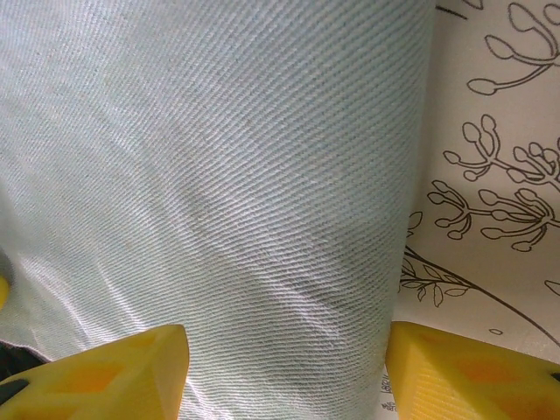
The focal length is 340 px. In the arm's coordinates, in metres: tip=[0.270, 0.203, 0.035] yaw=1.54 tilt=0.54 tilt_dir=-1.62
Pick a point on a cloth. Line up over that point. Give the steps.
Cloth: pixel (219, 157)
Going straight down, the gripper lands at: (295, 329)
Gap right in the picture ≈ -0.024 m
Gap up in the picture ≈ 0.046 m
Picture right, in the arm's axes = (cos(yaw), sin(yaw)) = (cos(1.54), sin(1.54)) = (0.031, 1.000)
Picture up, in the arm's axes = (-sin(yaw), cos(yaw)) = (-1.000, 0.031)
Move = gap right × picture right + gap up × picture up = -0.024 × (0.031, 1.000) + 0.046 × (-1.000, 0.031) = (-0.047, -0.023) m
New position = tip + move = (0.270, 0.203) + (-0.047, -0.023) = (0.223, 0.180) m
Length of the move = √((-0.047)² + (-0.023)²) = 0.052 m
Lined up before moving (within 0.02 m)? 0.052 ≥ 0.02, so no
